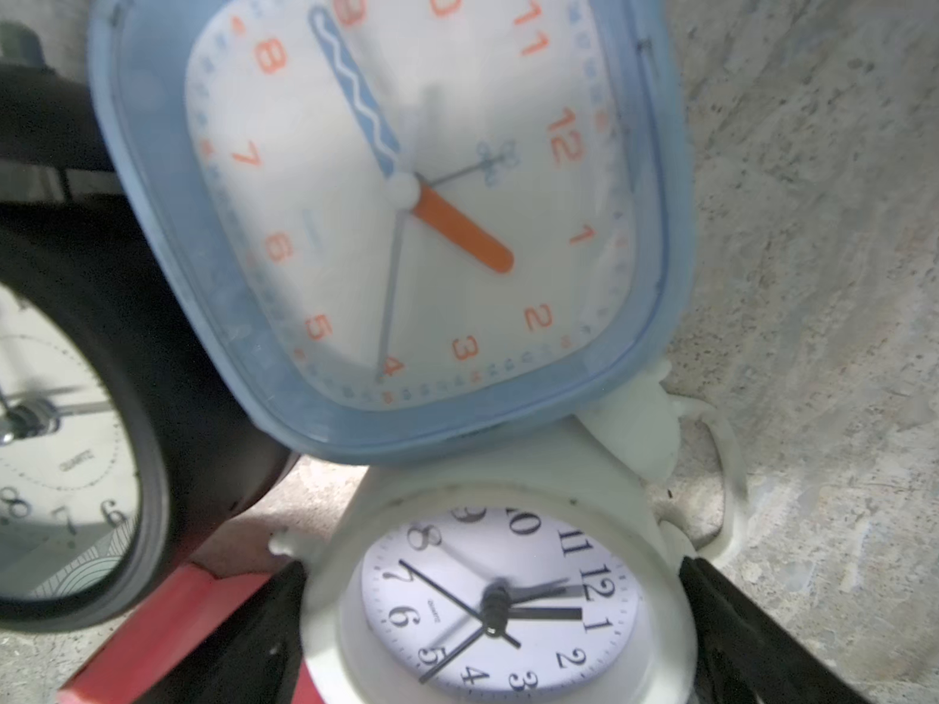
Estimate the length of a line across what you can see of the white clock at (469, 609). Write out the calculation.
Real size ≈ 12.4 cm
Edges: (308, 667), (746, 512)
Apparent size = √((746 − 308)² + (667 − 512)²) = 465 px
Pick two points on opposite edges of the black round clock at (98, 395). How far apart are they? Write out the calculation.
Real size ≈ 7.7 cm
Edges: (98, 202), (98, 621)
Apparent size = 621 − 202 = 419 px
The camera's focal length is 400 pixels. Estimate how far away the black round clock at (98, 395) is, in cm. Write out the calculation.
Distance = focal length × real size / apparent size = 400 × 7.7 / 419 = 7.4 cm
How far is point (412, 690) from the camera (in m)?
0.092
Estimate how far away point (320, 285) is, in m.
0.084
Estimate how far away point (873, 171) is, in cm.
9.7
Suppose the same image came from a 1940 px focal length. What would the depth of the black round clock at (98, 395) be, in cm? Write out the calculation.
Distance = focal length × real size / apparent size = 1940 × 7.7 / 419 = 35.7 cm
